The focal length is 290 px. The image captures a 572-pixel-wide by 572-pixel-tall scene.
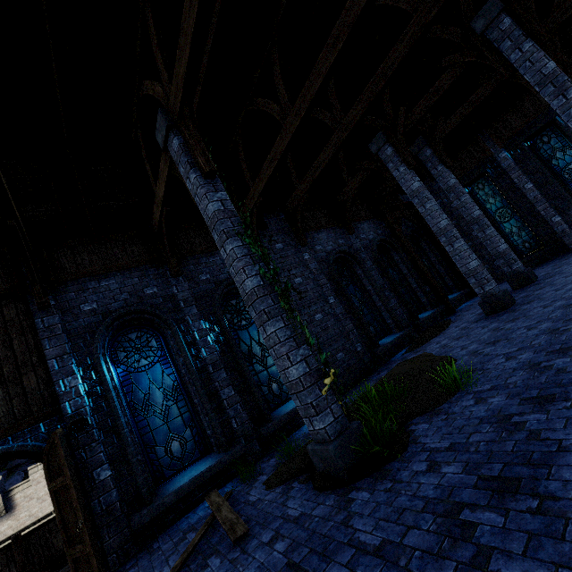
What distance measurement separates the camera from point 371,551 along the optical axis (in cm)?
254

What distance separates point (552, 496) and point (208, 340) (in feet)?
22.9

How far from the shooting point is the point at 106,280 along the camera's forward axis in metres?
7.35

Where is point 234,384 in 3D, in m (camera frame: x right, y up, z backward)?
(-1.37, -2.64, -7.65)

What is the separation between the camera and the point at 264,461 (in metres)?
6.74

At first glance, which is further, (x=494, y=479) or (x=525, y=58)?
(x=525, y=58)

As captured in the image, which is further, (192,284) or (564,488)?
(192,284)

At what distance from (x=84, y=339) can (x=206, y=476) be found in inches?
162

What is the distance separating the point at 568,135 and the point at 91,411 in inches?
773

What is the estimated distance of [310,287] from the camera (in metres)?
10.5

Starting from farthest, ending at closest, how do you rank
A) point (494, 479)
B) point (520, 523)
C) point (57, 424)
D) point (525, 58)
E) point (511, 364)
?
point (525, 58)
point (57, 424)
point (511, 364)
point (494, 479)
point (520, 523)

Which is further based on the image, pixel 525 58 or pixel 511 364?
pixel 525 58

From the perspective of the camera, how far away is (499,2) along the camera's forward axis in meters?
7.17

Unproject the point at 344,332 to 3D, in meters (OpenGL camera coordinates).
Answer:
(2.10, -1.65, -10.27)

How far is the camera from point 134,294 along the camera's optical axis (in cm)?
751

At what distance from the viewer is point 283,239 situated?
10969 millimetres

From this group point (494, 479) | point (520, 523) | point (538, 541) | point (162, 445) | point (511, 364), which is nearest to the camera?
point (538, 541)

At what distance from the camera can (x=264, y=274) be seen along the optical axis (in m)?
4.82

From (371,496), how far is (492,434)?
61.1 inches

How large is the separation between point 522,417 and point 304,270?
8.01 metres

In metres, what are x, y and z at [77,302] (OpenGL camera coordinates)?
(-4.98, -0.39, -6.82)

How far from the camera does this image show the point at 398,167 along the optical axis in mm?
10180

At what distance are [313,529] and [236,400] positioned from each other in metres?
4.43
